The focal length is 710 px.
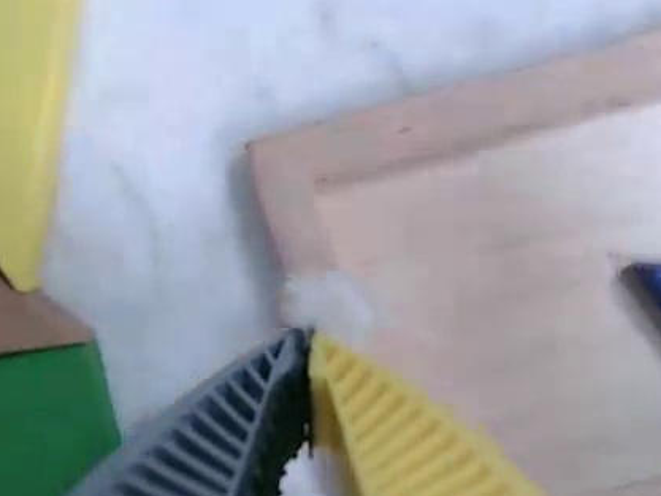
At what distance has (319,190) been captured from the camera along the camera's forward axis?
133 millimetres

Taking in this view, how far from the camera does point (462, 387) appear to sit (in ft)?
0.462

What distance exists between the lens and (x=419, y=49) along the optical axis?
0.133 m

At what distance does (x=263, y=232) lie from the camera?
137 mm

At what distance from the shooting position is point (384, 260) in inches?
5.37

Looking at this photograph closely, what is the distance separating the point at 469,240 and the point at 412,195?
0.55 inches

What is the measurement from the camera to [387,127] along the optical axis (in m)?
0.127

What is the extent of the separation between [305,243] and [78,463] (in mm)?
57

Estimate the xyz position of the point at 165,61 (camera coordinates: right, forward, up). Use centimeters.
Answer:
(-3.0, 13.2, 3.4)

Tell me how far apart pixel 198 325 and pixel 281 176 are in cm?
3.4

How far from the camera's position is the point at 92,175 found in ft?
0.441

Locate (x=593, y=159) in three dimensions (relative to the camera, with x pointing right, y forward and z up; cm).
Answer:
(5.0, 13.5, 1.7)

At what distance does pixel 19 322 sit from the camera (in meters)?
0.128

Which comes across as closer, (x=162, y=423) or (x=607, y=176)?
(x=162, y=423)

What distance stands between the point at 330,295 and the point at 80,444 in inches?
2.05

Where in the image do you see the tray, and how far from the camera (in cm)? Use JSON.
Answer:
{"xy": [479, 116], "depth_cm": 12.7}
